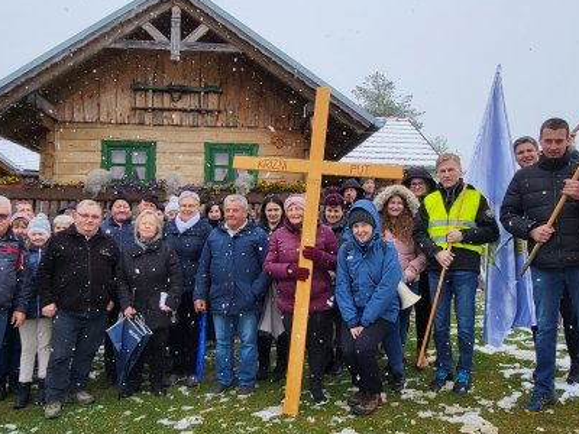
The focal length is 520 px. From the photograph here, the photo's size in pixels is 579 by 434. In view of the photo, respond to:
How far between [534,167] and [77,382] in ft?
16.1

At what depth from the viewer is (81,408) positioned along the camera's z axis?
16.9ft

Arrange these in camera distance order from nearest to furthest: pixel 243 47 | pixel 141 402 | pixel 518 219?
pixel 518 219
pixel 141 402
pixel 243 47

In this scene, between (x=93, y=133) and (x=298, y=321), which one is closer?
(x=298, y=321)

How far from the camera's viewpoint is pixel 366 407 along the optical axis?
4444 mm

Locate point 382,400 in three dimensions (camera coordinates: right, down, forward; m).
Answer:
(0.84, 1.65, 4.70)

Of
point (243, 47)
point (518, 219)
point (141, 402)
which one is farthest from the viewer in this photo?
point (243, 47)

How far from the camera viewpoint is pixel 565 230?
4214 mm

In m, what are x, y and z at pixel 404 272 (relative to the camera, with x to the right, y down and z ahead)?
(1.15, 0.56, 5.24)

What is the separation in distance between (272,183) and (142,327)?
4.57m

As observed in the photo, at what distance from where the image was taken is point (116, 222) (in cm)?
625

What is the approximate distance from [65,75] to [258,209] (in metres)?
4.69

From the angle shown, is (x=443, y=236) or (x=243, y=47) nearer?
(x=443, y=236)

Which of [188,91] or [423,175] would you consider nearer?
[423,175]

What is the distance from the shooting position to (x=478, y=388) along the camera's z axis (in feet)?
16.4

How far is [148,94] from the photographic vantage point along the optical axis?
10.4 meters

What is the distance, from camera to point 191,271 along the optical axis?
5.71 meters

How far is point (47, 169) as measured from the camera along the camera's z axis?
403 inches

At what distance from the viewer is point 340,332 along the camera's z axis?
4894 millimetres

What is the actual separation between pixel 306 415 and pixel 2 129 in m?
8.85

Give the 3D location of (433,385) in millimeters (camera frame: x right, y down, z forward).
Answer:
(1379, 1619, 5011)

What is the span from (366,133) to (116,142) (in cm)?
489

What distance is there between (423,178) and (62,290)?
153 inches
